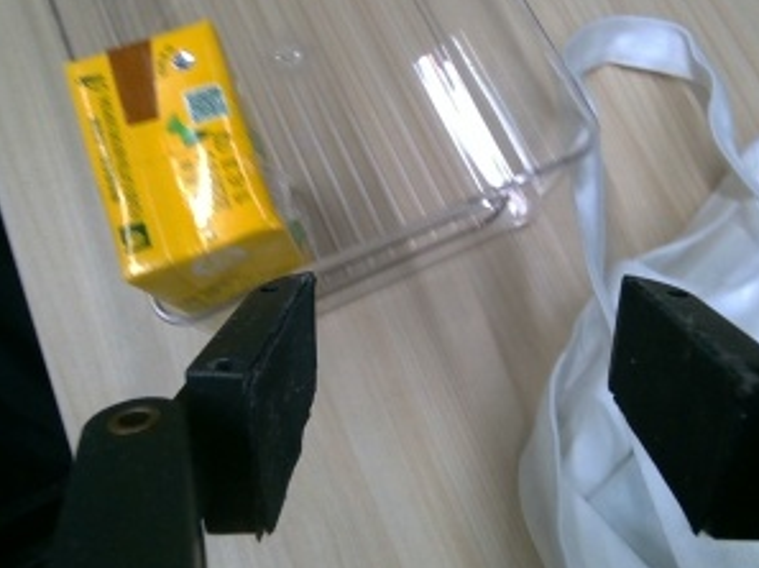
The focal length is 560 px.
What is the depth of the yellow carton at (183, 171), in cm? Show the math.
Real span ~ 4.0 cm
Endpoints: (104, 197), (255, 149)
Apparent span = sqrt((255 - 104)**2 + (197 - 149)**2) = 158 px
Depth = focal length * real span / apparent span = 560 * 4.0 / 158 = 14.2 cm
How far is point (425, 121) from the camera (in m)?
0.27
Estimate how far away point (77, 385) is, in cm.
22.9
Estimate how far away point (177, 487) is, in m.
0.06
